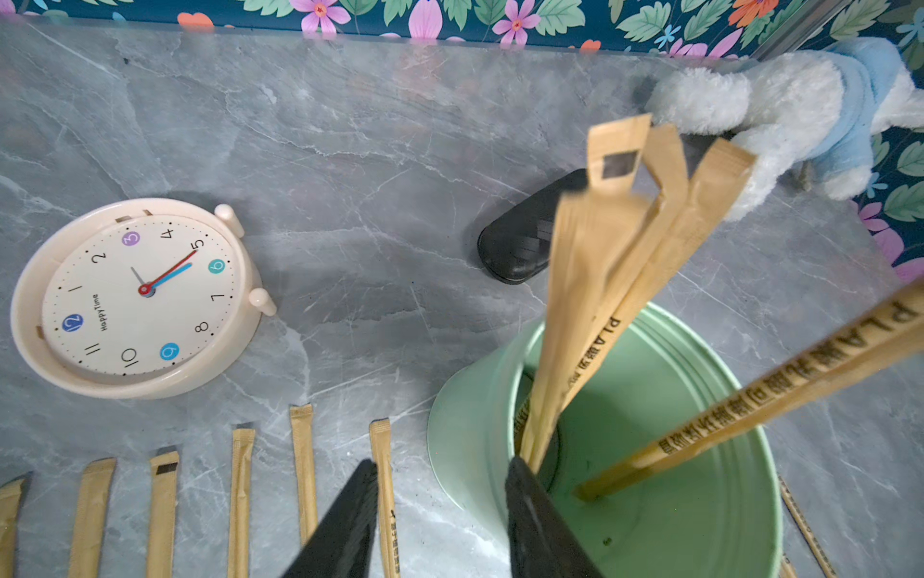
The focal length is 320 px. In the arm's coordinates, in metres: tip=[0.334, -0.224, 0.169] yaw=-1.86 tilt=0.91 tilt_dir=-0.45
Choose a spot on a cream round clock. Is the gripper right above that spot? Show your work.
Cream round clock: at (139, 297)
Where the gripper would land: (402, 458)
Offset right in the picture: about -0.176 m
Offset up in the picture: about 0.089 m
Picture right, in the arm's axes = (cos(yaw), sin(yaw)) = (cos(-1.86), sin(-1.86)) = (-0.285, -0.958)
Picture up, in the arm's axes = (-sin(yaw), cos(yaw)) = (0.958, -0.285)
Move = offset right * picture right + offset up * picture up = -0.176 * (-0.285, -0.958) + 0.089 * (0.958, -0.285) = (0.135, 0.143) m
Target = tip + move = (0.334, -0.224) + (0.135, 0.143) = (0.469, -0.081) m
Length of the move = sqrt(0.135^2 + 0.143^2) = 0.197 m
Lined up (within 0.02 m)? 0.197 >= 0.02, so no
